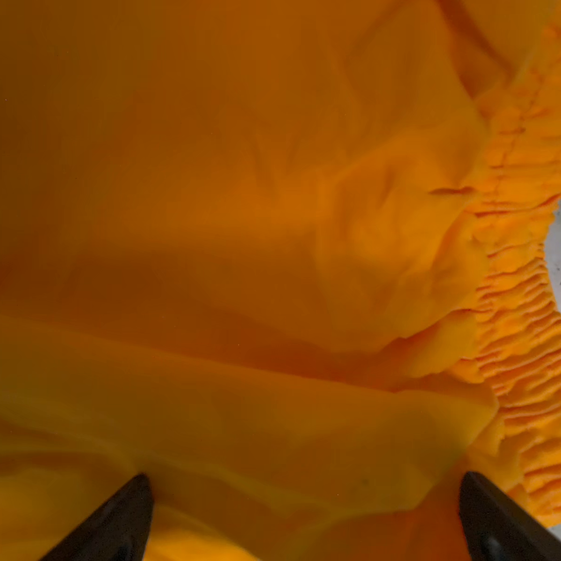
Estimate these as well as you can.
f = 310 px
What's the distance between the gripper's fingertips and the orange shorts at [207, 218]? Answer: approx. 3 in
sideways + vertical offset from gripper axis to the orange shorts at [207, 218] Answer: 1 in to the left and 3 in up
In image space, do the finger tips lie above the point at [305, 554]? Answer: yes
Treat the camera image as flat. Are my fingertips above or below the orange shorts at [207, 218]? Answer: below
